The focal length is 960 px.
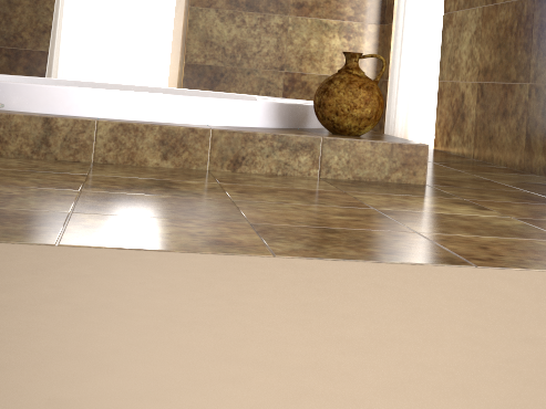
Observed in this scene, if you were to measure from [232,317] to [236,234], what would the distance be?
58 centimetres

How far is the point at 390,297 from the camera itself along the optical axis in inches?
51.9

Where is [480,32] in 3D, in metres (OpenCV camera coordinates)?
(0.97, -0.80, 4.39)

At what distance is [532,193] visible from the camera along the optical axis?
2947 millimetres

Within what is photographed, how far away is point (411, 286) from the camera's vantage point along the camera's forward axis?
1.40 m

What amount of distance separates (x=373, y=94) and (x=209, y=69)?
3095mm

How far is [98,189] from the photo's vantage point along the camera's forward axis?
2.20 m

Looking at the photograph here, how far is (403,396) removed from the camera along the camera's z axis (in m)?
0.91

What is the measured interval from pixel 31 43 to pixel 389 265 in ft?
15.4

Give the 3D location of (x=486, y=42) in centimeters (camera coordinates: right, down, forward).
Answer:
(98, -73, 431)

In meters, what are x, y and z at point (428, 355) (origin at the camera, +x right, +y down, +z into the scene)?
(0.16, 0.15, 1.05)

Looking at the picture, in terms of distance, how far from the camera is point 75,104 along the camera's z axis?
290 centimetres

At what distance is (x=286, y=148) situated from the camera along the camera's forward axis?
2.88 metres

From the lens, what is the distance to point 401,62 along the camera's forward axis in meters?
5.49

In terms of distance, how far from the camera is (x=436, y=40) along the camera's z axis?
5885mm

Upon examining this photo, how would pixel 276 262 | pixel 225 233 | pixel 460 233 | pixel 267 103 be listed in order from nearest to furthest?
pixel 276 262, pixel 225 233, pixel 460 233, pixel 267 103

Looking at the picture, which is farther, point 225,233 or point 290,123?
point 290,123

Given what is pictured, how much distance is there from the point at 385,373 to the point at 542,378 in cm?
16

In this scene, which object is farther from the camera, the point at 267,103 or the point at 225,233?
the point at 267,103

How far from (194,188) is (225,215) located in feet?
1.41

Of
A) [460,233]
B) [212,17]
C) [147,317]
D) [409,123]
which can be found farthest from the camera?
[212,17]

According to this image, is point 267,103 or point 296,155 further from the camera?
point 267,103

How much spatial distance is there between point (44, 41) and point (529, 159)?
3.25 metres
